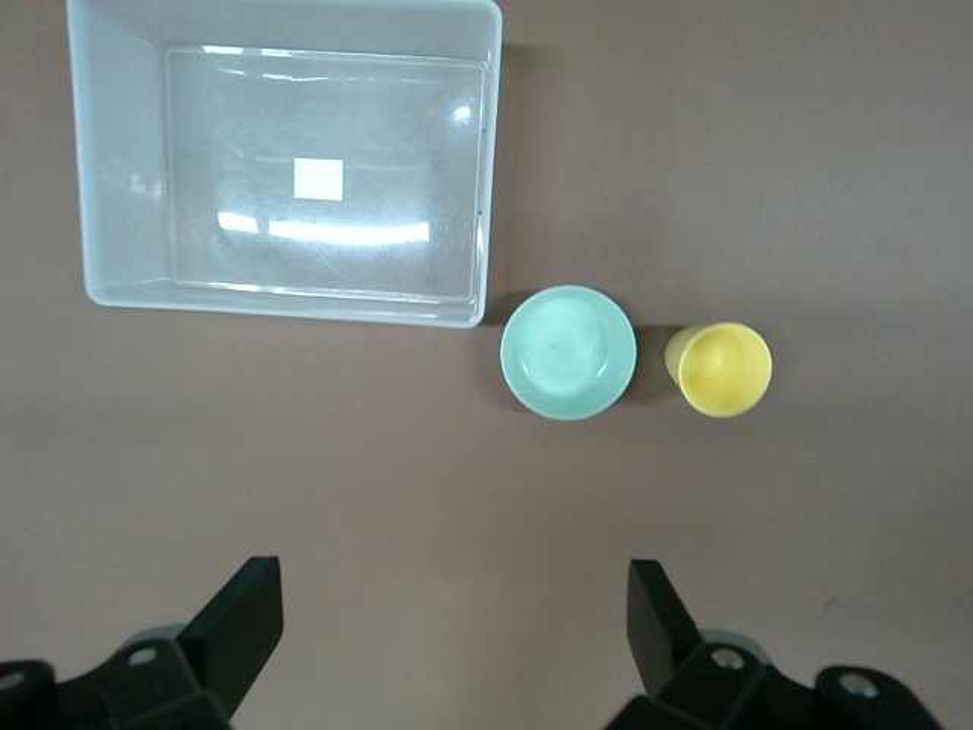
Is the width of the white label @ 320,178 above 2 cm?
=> Yes.
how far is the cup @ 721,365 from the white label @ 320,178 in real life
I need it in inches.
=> 16.1
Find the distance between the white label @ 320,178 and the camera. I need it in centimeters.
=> 54.4
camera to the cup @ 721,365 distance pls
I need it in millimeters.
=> 545
